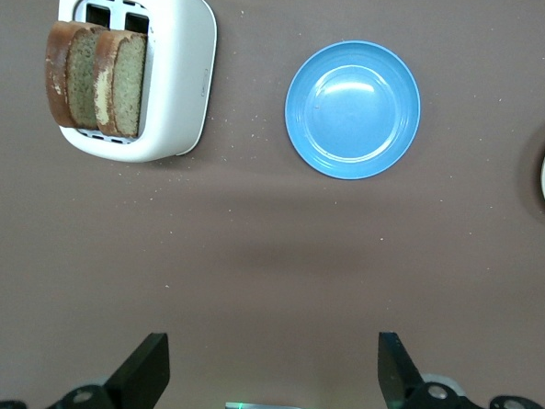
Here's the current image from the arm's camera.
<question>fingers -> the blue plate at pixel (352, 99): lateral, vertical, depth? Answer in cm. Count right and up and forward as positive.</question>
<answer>[9.3, 18.8, 38.9]</answer>
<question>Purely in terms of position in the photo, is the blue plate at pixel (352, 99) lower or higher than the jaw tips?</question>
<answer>higher</answer>
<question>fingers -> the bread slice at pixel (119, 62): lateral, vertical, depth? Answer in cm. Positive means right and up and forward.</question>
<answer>[-15.6, 18.1, 18.4]</answer>
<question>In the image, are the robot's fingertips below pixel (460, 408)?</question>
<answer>no</answer>
